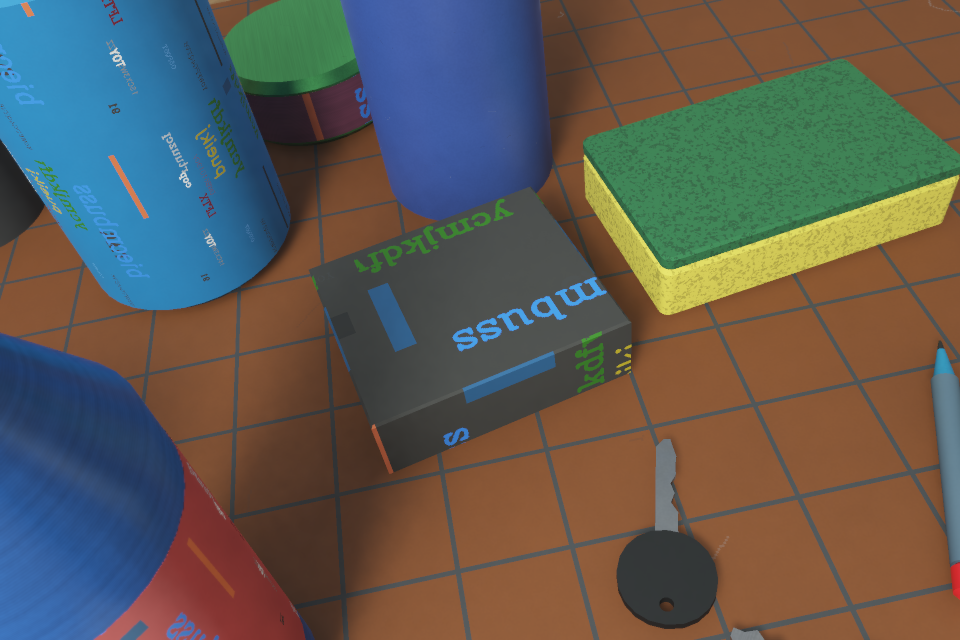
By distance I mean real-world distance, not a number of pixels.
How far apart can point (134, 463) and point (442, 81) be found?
0.193m

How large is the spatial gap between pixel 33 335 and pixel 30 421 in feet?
0.761

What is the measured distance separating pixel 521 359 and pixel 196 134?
13.4 cm

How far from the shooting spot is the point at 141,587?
0.490 ft

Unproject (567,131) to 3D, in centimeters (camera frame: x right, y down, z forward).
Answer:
(3.9, -8.4, 37.9)

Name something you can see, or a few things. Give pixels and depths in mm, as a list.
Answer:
- key (666, 562): 239 mm
- can (300, 72): 374 mm

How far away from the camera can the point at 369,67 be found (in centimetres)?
30.8

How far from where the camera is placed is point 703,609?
229 mm

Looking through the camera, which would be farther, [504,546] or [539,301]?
[539,301]

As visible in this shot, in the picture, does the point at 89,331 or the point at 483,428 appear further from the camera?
the point at 89,331

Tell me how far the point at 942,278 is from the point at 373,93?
216 mm

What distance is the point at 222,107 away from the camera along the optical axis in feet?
0.964

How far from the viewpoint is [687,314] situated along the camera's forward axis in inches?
11.86

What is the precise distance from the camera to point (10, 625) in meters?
0.132

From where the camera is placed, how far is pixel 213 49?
28.6cm

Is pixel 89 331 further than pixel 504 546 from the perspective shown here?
Yes

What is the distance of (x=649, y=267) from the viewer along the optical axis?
296 mm

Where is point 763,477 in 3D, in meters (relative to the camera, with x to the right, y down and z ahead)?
(0.086, 0.048, 0.256)
